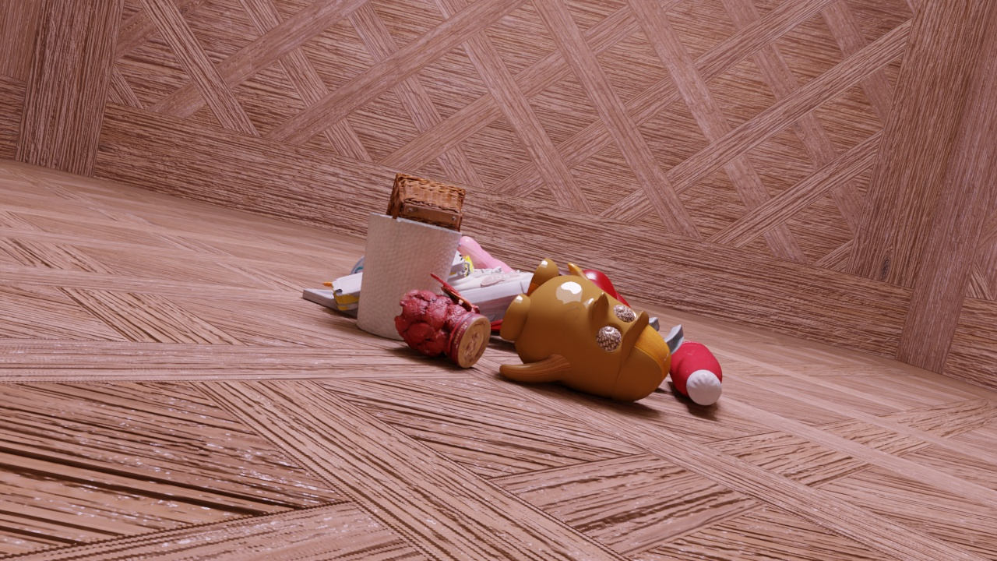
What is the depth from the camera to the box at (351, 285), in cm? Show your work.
Opposite edges: (332, 296), (466, 258)
Actual size parallel to the image plane ≈ 21.5 cm
Size in pixels = √((466 - 332)² + (296 - 258)²) = 139 px
Focal length ≈ 710 px
Distance = focal length × actual size / size in pixels = 710 × 21.5 / 139 = 109.8 cm
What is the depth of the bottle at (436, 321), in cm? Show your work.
Opposite edges: (403, 295), (480, 358)
Actual size parallel to the image plane ≈ 12.7 cm
Size in pixels = √((480 - 403)² + (358 - 295)²) = 99 px
Distance = focal length × actual size / size in pixels = 710 × 12.7 / 99 = 91.1 cm
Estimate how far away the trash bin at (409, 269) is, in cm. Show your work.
Opposite edges: (416, 221), (389, 338)
Actual size parallel to the image plane ≈ 17.1 cm
Size in pixels = √((416 - 389)² + (338 - 221)²) = 120 px
Distance = focal length × actual size / size in pixels = 710 × 17.1 / 120 = 101.2 cm
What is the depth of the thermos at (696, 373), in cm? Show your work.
Opposite edges: (695, 342), (696, 403)
Actual size parallel to the image plane ≈ 9.0 cm
Size in pixels = √((696 - 695)² + (403 - 342)²) = 61 px
Distance = focal length × actual size / size in pixels = 710 × 9.0 / 61 = 104.8 cm
